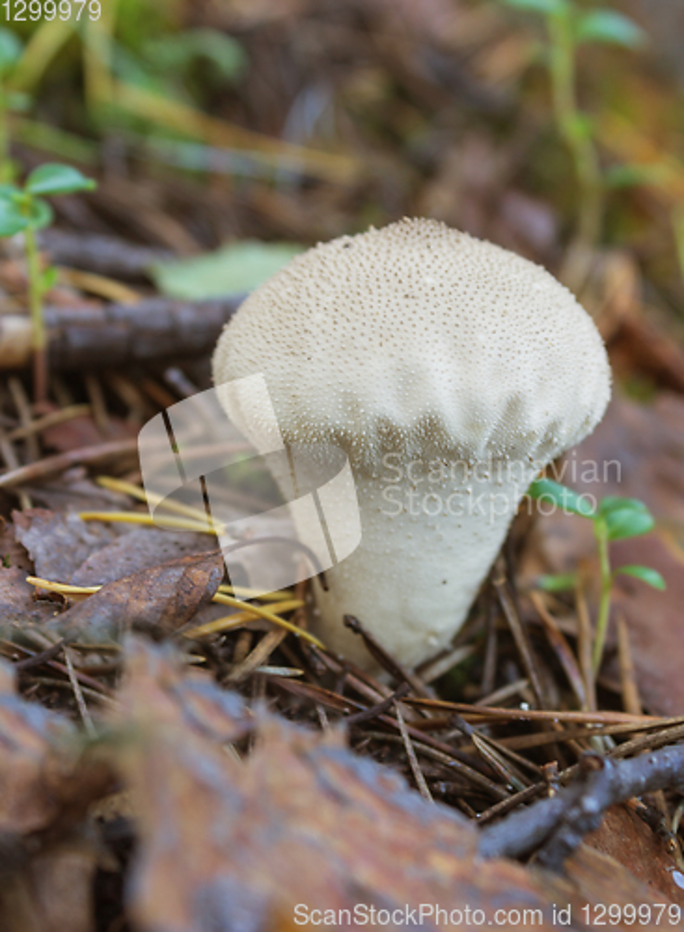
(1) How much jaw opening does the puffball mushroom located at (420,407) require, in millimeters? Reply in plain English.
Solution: A gripper closing on the puffball mushroom located at (420,407) needs an opening of about 50 millimeters.
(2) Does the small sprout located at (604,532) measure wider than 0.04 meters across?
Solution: Nope
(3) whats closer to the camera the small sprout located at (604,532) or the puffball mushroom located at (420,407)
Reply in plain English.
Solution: Depth-wise, of the small sprout located at (604,532) and the puffball mushroom located at (420,407), the nearer is the puffball mushroom.
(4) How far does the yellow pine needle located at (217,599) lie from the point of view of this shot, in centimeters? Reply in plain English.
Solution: From the viewpoint of this photo, the yellow pine needle located at (217,599) is 12.7 centimeters away.
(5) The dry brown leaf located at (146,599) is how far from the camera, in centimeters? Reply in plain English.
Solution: From where the picture was taken, the dry brown leaf located at (146,599) is about 11.7 centimeters away.
